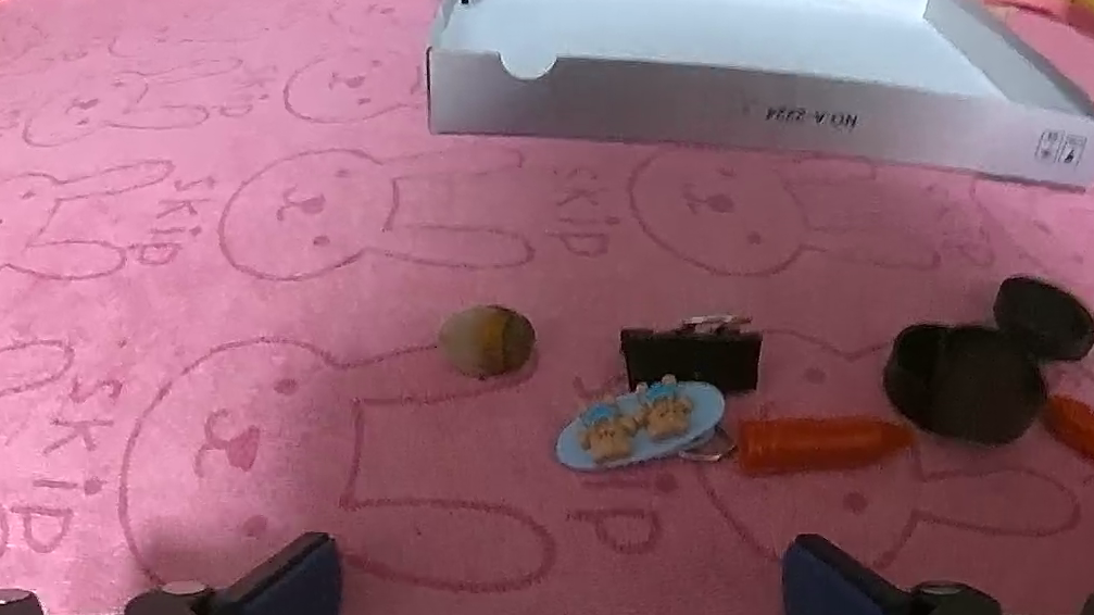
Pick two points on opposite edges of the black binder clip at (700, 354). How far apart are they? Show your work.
Real span ≈ 3.5 cm
Edges: (623, 354), (759, 354)
Span in pixels = 759 − 623 = 136 px
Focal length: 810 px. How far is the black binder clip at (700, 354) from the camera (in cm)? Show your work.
Distance = focal length × real span / span in pixels = 810 × 3.5 / 136 = 20.8 cm
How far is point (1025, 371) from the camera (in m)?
0.194
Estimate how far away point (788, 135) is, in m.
0.304
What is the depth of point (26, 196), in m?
0.269
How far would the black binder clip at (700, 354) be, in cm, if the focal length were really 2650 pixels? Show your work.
Distance = focal length × real span / span in pixels = 2650 × 3.5 / 136 = 68.2 cm
